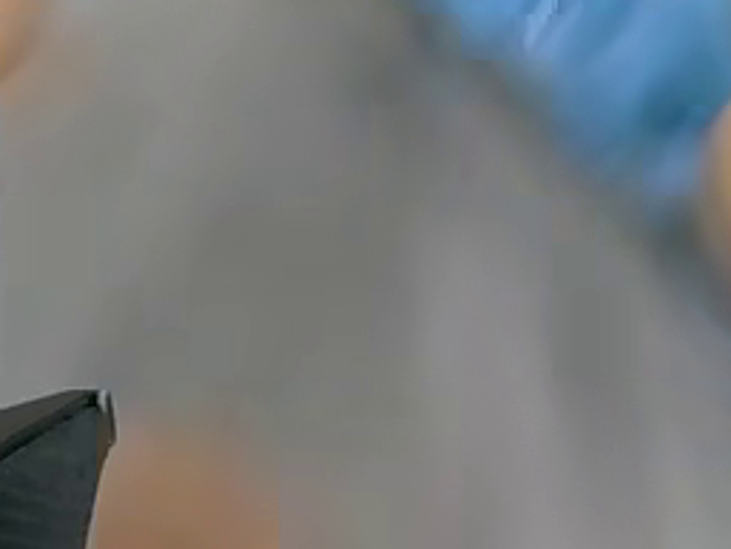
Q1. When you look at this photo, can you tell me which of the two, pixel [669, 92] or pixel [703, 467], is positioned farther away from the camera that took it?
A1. pixel [669, 92]

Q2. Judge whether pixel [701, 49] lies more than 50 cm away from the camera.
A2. no

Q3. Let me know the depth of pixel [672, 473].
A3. 20 cm

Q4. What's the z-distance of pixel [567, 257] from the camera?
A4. 24 cm

